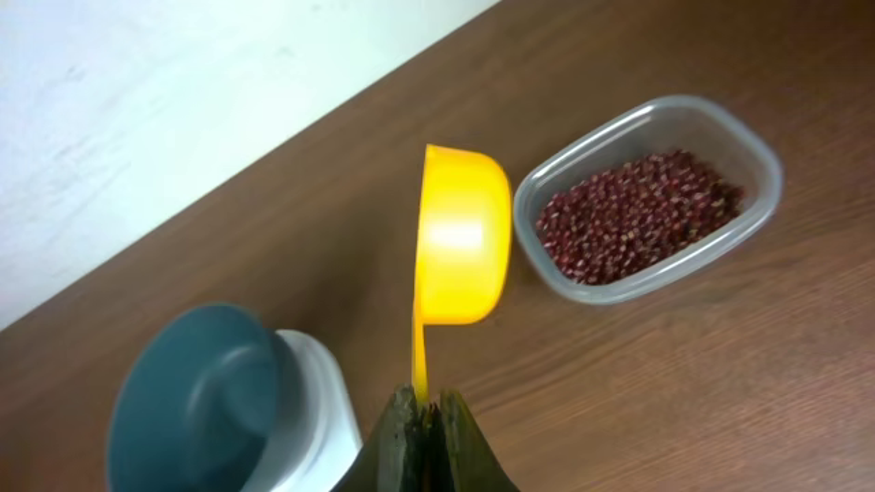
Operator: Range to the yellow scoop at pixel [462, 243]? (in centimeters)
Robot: It's about 12.8 cm away.
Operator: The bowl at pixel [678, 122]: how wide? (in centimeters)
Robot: Approximately 16.4 cm.
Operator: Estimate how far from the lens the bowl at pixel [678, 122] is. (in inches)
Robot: Estimated at 12.6 in.
